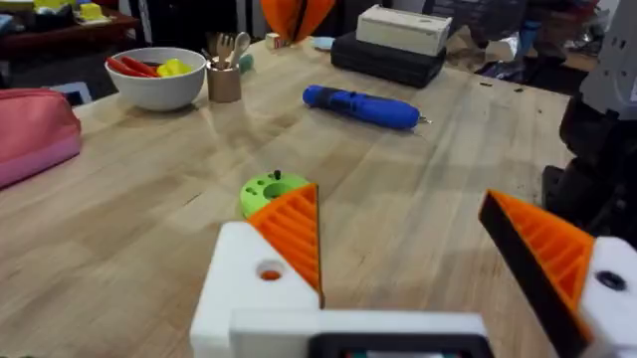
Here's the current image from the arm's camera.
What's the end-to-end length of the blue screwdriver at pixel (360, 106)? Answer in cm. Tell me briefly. Probably 20.5 cm.
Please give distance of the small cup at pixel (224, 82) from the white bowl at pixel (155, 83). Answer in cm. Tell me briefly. About 12.3 cm, straight-line.
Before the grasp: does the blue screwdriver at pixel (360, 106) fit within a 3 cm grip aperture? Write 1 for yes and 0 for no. 0
